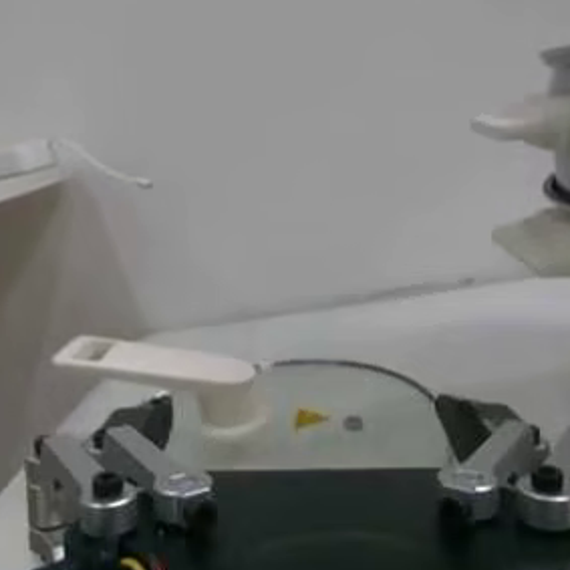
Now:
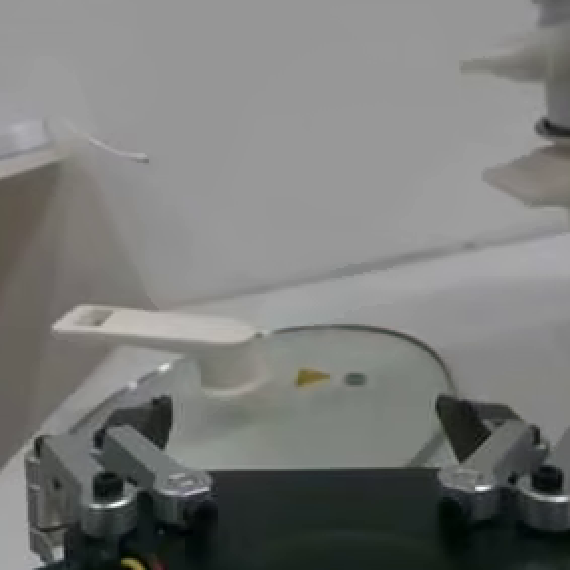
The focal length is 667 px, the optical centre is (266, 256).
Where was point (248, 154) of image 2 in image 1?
[251, 181]
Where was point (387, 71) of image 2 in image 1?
[392, 106]
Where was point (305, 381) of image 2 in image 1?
[303, 423]
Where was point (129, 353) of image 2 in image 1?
[129, 385]
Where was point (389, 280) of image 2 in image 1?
[387, 314]
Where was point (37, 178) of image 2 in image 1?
[38, 198]
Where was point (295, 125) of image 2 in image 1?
[298, 155]
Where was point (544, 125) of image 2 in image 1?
[552, 187]
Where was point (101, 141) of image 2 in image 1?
[104, 163]
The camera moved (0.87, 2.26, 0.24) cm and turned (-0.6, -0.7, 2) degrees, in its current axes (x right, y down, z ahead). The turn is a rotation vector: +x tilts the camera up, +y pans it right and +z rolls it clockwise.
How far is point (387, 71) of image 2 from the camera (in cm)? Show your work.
Same point in image 1: (392, 106)
Lens distortion: small
Without the rotation = (392, 106) rotated by (0.6, 0.7, -2) degrees = (395, 94)
Shift in y = 94 - 71 = 23 px
Pixels from centre = 94 - 256 = -162 px
Depth = (focal length * move down - pixels from centre * move ahead) / shift = (667 * 2.26 - (-162) * 0.24) / 23 = (1507.42 - (-38.88)) / 23 = 1546.3 / 23 = 67.2 cm
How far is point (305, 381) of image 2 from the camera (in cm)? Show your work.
Same point in image 1: (303, 423)
Lens distortion: small
Without the rotation = (303, 423) rotated by (0.6, 0.7, -2) degrees = (317, 414)
Shift in y = 414 - 381 = 33 px
Pixels from centre = 414 - 256 = 158 px
Depth = (focal length * move down - pixels from centre * move ahead) / shift = (667 * 2.26 - 158 * 0.24) / 33 = (1507.42 - 37.92) / 33 = 1469.5 / 33 = 44.5 cm
